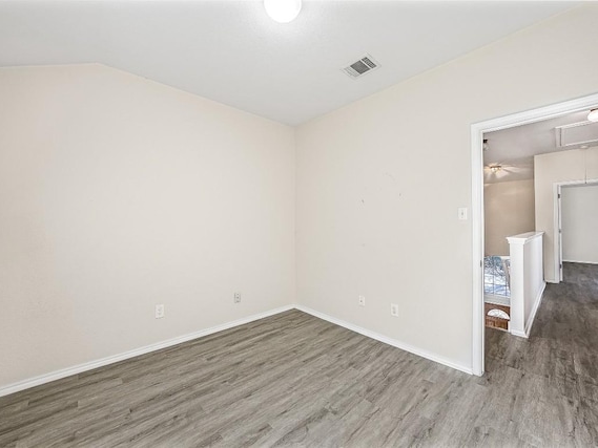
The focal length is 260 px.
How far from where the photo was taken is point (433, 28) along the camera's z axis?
1870 mm

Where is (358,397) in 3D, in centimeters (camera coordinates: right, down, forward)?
(43, 125, 188)

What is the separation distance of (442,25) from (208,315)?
335 centimetres

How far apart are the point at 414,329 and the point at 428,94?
2.23 m

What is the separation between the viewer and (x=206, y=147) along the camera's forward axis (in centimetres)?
292

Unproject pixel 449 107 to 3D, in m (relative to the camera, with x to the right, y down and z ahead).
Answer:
(1.31, -1.02, 2.28)

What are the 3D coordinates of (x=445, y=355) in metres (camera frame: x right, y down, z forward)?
(1.30, 1.17, 2.31)

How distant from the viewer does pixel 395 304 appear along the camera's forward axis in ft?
8.76

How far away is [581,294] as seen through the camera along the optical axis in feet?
14.5

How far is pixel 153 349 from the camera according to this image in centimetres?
254

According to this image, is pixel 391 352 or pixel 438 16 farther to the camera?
pixel 391 352

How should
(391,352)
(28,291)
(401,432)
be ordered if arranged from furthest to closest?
(391,352), (28,291), (401,432)

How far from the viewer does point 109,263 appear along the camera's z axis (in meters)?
2.31

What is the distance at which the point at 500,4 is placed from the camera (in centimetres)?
166

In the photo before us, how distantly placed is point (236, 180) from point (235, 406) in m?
2.29

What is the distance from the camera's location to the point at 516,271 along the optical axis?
3.01m

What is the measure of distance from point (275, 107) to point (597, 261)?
380 inches

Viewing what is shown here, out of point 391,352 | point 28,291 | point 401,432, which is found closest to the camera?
point 401,432

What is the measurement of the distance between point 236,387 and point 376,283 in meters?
1.69

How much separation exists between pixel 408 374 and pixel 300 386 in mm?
912

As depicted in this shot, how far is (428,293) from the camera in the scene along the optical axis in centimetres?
244

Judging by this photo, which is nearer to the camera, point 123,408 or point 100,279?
point 123,408

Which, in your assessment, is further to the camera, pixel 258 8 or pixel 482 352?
pixel 482 352
